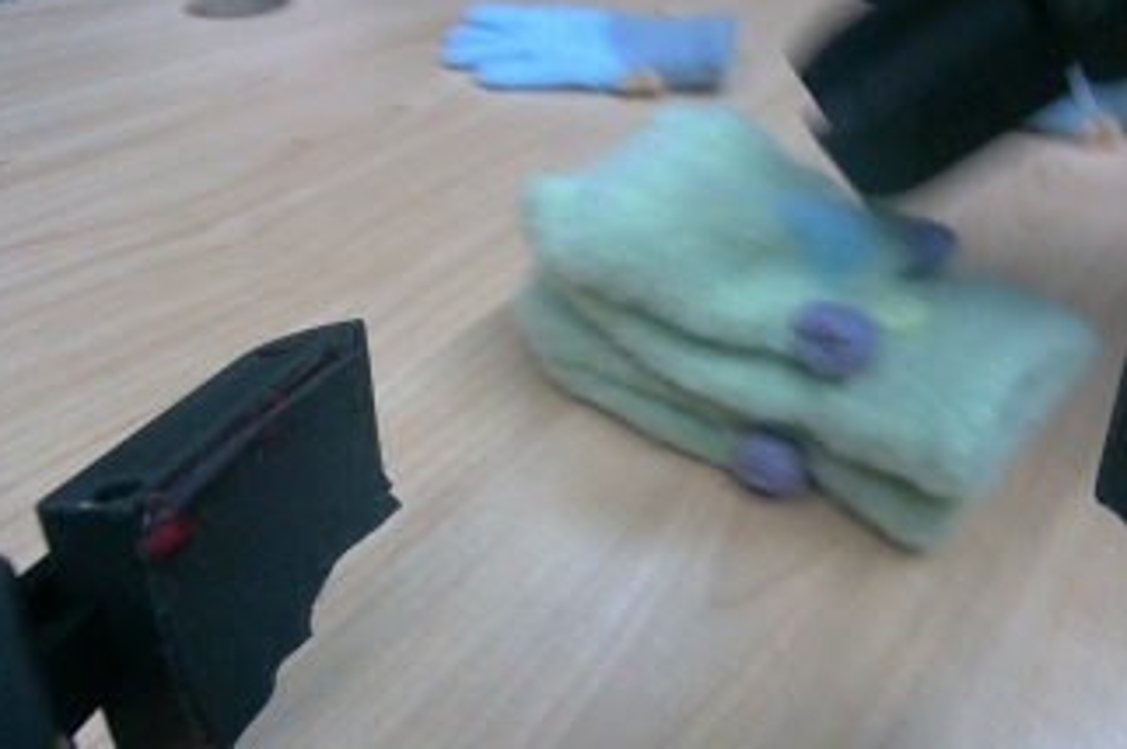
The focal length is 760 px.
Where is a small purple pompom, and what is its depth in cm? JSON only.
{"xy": [834, 348], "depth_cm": 14.4}
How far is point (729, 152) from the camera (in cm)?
17.0
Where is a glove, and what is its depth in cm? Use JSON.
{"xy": [530, 47], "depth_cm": 33.4}
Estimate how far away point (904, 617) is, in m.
0.140
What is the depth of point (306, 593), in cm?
8.0
